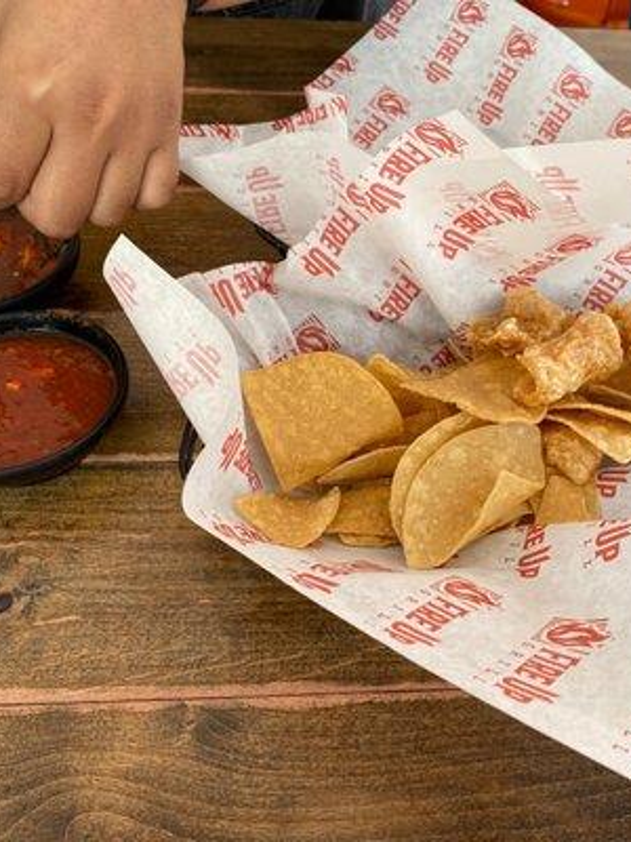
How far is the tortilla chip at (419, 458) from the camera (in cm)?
29.8
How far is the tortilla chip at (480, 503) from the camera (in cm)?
28.9
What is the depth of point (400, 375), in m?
0.329
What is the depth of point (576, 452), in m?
0.308
